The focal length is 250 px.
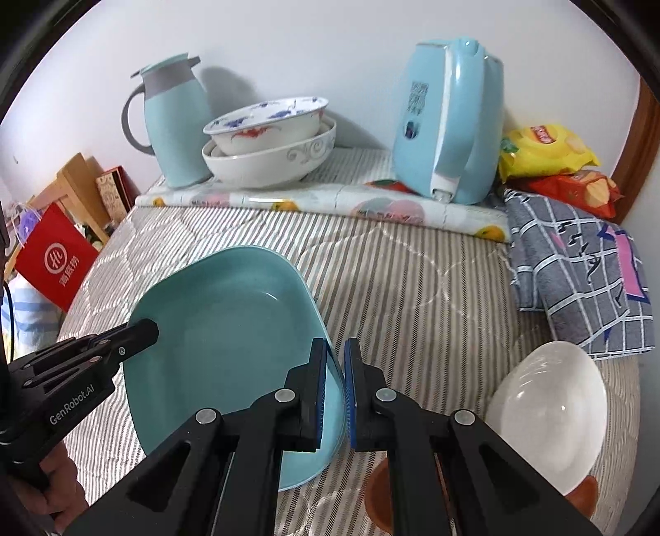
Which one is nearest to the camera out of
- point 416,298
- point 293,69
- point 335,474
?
point 335,474

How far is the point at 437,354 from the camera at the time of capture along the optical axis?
0.20 meters

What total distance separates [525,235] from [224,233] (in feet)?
1.14

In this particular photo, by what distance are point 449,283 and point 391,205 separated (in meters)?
0.10

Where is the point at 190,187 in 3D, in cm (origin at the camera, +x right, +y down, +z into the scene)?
(-24.1, -15.7, 35.6)

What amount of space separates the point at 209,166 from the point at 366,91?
0.27 m

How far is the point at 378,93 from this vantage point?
320 millimetres

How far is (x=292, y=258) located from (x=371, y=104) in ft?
0.96

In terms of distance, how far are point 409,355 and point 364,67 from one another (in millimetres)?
402

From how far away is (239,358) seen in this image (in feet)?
0.48

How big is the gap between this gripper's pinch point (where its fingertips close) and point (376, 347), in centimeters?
8.8

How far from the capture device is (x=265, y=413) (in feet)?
0.22

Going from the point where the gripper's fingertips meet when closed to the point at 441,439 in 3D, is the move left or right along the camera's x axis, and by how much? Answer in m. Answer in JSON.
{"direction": "right", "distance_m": 0.031}

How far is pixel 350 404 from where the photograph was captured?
3.04 inches

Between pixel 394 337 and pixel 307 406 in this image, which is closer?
pixel 307 406

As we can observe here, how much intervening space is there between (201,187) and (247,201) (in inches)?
4.66

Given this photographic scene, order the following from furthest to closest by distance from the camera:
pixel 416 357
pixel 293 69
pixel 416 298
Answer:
pixel 293 69 > pixel 416 298 > pixel 416 357

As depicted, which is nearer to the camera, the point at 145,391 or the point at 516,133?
the point at 145,391

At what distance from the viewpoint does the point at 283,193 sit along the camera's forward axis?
298mm

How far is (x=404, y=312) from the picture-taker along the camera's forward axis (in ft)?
0.74

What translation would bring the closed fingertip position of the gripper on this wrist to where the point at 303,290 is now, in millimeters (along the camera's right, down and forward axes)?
(-18, -32, 5)

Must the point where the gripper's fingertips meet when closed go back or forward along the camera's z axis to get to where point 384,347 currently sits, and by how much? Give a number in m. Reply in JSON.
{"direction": "forward", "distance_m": 0.079}

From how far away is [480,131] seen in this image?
206 mm

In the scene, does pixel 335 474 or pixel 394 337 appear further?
pixel 394 337

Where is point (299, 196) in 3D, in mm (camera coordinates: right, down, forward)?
(-42, -101, 291)

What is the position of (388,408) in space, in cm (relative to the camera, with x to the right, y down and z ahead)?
(1.6, 3.9, 7.0)

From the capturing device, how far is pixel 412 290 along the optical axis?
0.778 feet
